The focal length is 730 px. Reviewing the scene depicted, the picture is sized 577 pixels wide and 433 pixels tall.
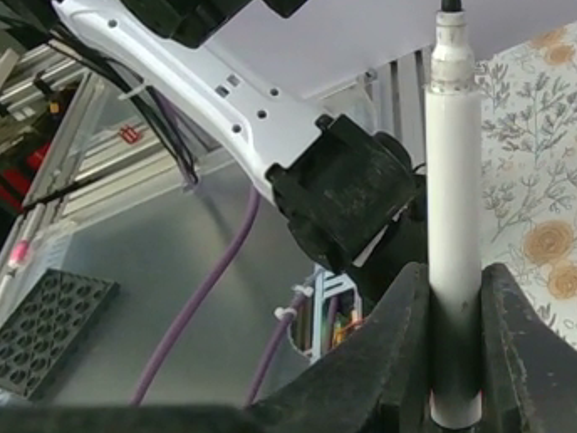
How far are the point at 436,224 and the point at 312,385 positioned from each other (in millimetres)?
45

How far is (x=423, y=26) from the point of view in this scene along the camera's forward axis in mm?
753

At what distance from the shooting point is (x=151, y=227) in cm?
83.0

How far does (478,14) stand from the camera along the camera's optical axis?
2.399ft

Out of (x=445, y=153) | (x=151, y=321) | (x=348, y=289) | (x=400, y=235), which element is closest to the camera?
(x=445, y=153)

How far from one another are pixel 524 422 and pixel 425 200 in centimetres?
47.7

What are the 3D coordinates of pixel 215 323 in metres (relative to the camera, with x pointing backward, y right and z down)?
(-0.663, -0.059, 0.092)

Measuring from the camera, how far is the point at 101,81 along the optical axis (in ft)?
3.953

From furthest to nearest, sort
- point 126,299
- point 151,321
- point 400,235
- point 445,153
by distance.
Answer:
point 126,299 > point 151,321 > point 400,235 > point 445,153

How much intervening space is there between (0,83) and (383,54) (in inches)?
32.34

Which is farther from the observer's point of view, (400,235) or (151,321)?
(151,321)

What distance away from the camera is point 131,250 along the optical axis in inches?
32.35

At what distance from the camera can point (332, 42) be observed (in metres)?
0.783

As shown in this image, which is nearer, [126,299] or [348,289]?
[348,289]

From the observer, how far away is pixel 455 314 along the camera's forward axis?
12.2 centimetres

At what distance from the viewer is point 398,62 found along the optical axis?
77.6 cm

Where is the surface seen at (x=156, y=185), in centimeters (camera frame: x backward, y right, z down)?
(-88.5, -14.3, -3.7)

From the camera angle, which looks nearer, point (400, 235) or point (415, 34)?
point (400, 235)

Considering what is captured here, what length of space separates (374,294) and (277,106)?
6.10 inches

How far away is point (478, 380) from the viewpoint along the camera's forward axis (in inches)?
4.93

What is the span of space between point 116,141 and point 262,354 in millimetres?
510

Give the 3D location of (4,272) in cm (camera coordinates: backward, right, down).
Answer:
(-94.4, -32.0, 6.4)

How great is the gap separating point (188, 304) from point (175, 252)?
0.121 metres
